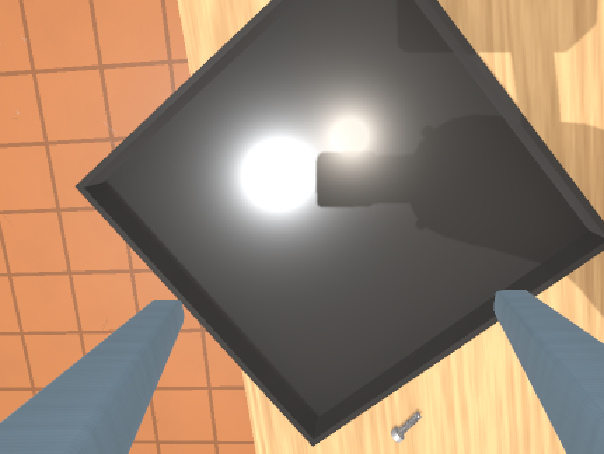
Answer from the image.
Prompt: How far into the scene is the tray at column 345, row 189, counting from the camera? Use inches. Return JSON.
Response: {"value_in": 8.8}

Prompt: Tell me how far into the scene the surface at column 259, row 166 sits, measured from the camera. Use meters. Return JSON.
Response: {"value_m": 0.226}

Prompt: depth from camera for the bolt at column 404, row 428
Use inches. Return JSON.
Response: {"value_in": 9.9}

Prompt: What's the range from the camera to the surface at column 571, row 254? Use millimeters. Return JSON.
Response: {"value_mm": 209}

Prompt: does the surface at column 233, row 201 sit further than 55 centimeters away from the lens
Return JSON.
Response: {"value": false}

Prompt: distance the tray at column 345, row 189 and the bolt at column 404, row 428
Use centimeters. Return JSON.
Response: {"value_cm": 14.5}

